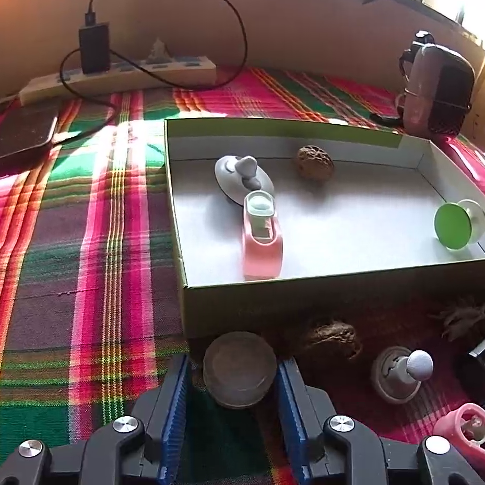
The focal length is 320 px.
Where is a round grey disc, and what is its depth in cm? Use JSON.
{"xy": [239, 370], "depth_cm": 11.4}
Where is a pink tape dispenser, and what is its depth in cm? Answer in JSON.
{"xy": [261, 239], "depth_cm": 15.2}
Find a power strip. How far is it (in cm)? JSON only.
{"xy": [127, 75], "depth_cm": 31.8}
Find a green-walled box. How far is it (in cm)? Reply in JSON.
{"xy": [336, 292], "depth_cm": 12.8}
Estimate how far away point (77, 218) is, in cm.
18.0
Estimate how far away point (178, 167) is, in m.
0.216
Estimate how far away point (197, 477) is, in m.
0.102
